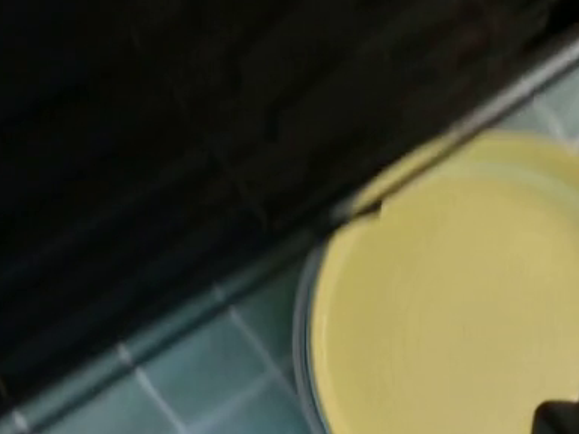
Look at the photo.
Prompt: Tell me how far into the scene the spot at pixel (x=260, y=109) sits, measured from the camera. (Unit: mm) Tell me briefly.
Response: Roughly 436 millimetres.

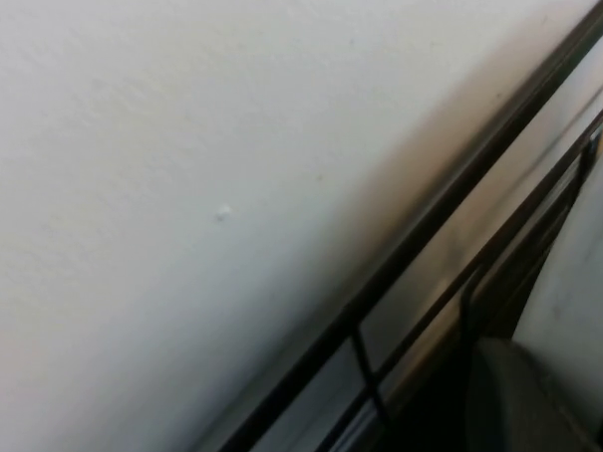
Prompt: Tell me how far into the scene the spot at pixel (x=534, y=415) sits, measured from the camera. (Unit: mm) Tell me briefly.
Response: Roughly 86 millimetres.

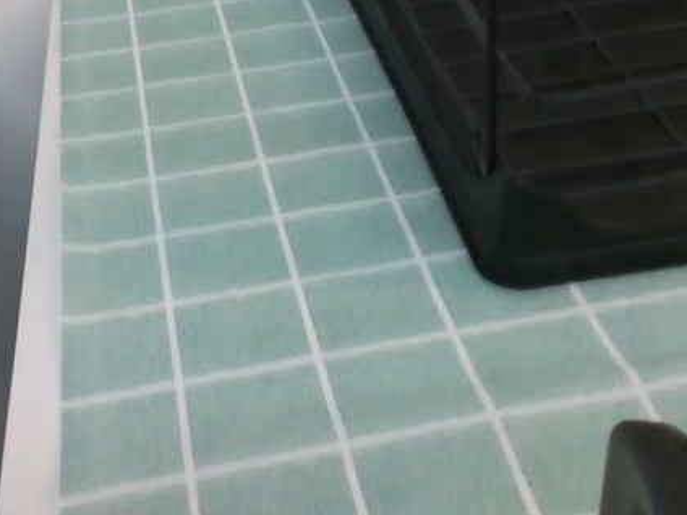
Prompt: Tell me how far into the scene the spot at pixel (x=256, y=188) sits, measured from the camera. (Unit: mm) Tell me briefly.
Response: Roughly 435 millimetres.

